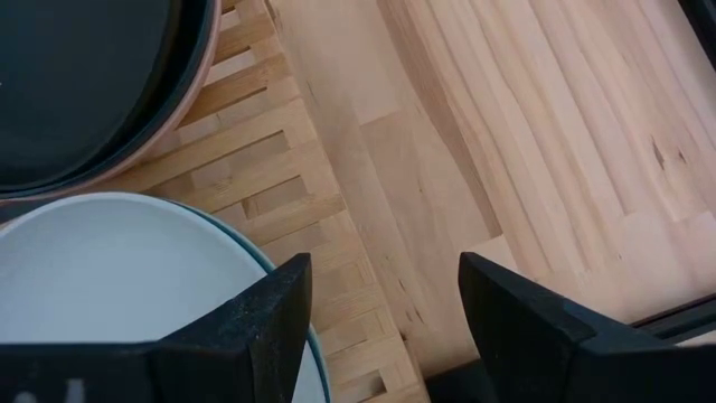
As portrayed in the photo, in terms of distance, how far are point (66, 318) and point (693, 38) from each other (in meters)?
0.55

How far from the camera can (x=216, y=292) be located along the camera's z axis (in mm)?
155

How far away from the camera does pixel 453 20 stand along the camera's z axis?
376 millimetres

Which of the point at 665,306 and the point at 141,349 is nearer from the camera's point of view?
the point at 141,349

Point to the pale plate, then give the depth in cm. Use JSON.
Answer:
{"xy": [124, 292], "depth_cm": 16.4}

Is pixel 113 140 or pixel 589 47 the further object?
pixel 589 47

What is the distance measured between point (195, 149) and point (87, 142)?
48mm

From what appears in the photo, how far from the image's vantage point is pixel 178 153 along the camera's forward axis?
198 mm

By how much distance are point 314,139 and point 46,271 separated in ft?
0.45

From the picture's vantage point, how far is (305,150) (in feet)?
0.64

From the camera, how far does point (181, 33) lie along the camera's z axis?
6.47 inches

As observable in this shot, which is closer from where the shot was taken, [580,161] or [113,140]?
[113,140]

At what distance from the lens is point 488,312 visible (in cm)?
8.7

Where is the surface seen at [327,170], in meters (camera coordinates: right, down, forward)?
(-0.015, -0.018, 0.192)

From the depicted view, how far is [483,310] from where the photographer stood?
89 mm

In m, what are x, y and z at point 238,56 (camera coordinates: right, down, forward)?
(-0.065, -0.083, 0.202)

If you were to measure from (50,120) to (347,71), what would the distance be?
26.3 centimetres

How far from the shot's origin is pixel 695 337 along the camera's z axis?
12.47 inches
